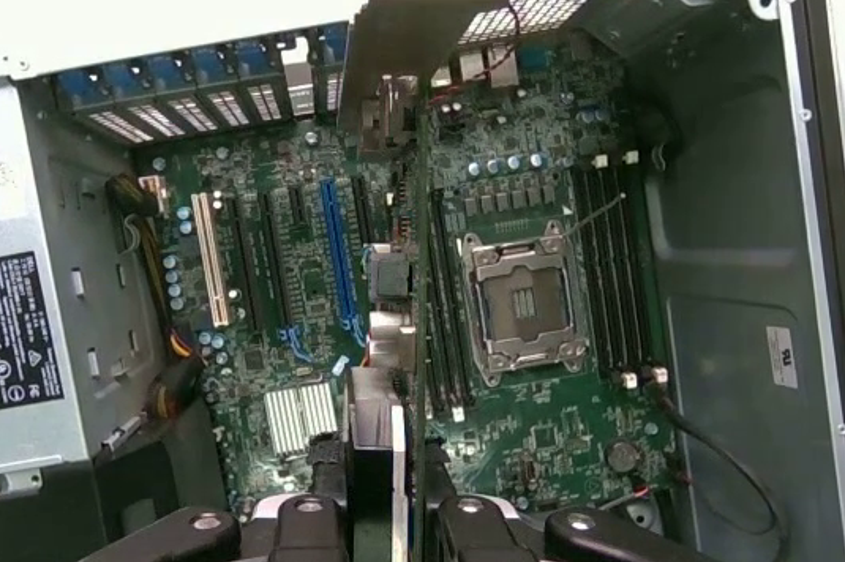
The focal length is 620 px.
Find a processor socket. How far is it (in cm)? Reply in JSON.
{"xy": [523, 319], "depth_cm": 40.7}
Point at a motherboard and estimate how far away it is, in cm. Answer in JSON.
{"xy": [281, 223], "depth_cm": 40.4}
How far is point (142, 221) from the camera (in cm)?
37.0
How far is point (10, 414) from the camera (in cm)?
26.3
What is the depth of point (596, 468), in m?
0.416
